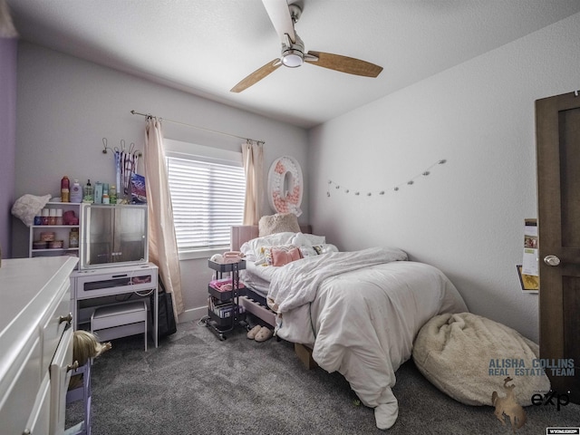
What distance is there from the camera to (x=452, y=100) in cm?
259

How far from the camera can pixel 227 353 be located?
87.9 inches

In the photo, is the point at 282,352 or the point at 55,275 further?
the point at 282,352

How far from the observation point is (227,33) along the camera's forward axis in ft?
6.79

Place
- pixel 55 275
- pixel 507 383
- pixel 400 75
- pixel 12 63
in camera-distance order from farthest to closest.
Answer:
pixel 400 75 → pixel 12 63 → pixel 507 383 → pixel 55 275

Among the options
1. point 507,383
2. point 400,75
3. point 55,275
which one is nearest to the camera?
point 55,275

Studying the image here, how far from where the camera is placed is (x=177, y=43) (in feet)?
7.18

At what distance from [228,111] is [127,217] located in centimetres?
184

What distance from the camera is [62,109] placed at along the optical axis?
91.7 inches

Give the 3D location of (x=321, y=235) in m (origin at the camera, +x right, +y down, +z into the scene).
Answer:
(0.49, 0.28, 4.05)

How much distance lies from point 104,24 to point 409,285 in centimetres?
311

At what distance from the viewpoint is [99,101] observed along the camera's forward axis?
250 cm

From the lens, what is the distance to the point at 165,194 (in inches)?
109

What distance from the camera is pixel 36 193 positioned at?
7.24 feet

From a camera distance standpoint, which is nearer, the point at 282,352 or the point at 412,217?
the point at 282,352

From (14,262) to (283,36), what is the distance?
186cm

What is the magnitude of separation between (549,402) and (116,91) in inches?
170

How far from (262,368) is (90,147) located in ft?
8.38

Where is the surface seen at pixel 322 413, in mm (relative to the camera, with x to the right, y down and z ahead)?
(194, 1185, 1546)

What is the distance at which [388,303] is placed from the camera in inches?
70.4

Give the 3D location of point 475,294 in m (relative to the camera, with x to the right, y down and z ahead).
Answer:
(1.75, 0.73, 2.42)

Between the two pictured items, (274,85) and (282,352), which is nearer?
(282,352)

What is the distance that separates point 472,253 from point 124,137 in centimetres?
364
